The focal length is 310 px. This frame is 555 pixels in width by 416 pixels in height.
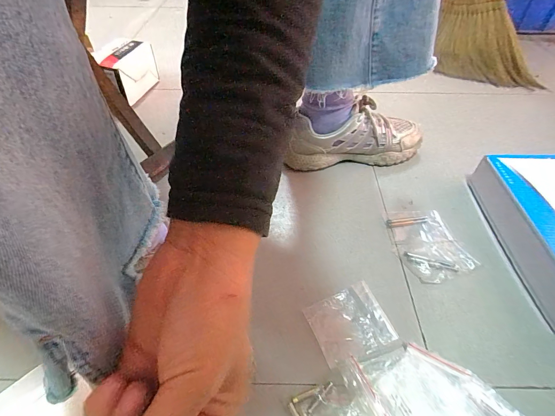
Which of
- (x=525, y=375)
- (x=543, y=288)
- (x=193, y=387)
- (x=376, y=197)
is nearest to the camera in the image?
(x=193, y=387)

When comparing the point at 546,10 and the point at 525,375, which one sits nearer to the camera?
the point at 525,375

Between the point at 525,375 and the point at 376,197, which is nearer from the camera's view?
the point at 525,375

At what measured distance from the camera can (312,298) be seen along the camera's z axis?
362 mm

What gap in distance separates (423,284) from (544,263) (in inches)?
5.31

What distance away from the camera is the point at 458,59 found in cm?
77.6

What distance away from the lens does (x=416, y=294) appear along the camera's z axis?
0.372m

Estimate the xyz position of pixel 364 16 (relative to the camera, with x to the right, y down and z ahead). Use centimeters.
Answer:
(10.0, -22.0, 35.6)

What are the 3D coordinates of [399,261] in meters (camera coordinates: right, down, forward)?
(0.160, 0.070, 0.403)

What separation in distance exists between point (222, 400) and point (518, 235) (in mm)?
416

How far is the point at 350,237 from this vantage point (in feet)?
1.399

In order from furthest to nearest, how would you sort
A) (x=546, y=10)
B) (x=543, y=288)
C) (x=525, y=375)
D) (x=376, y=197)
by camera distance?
(x=546, y=10)
(x=376, y=197)
(x=543, y=288)
(x=525, y=375)

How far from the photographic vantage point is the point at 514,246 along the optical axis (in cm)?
39.7

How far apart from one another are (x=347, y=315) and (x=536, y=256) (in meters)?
0.238

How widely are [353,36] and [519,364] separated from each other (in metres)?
0.403

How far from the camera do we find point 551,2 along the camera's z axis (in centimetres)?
90.4

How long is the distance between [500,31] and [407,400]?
0.802m

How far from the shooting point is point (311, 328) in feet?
1.121

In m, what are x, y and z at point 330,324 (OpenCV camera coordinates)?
(0.058, 0.129, 0.342)

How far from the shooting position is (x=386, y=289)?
0.373m

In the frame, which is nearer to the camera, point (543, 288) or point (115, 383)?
point (115, 383)

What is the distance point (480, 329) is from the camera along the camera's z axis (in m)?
0.348

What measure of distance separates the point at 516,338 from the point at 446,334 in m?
0.078
